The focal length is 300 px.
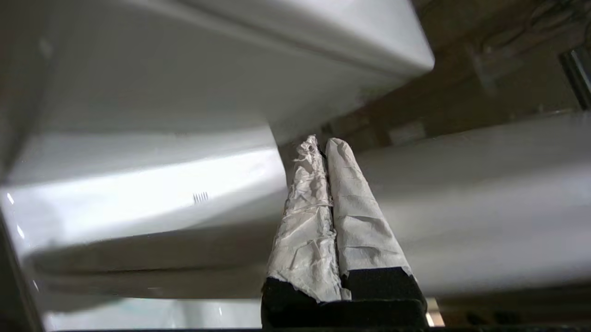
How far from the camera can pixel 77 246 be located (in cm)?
28.0

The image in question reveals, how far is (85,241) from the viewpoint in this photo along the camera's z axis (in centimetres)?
28.2

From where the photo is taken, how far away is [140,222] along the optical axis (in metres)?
0.323

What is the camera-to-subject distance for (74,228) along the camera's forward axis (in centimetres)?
28.4
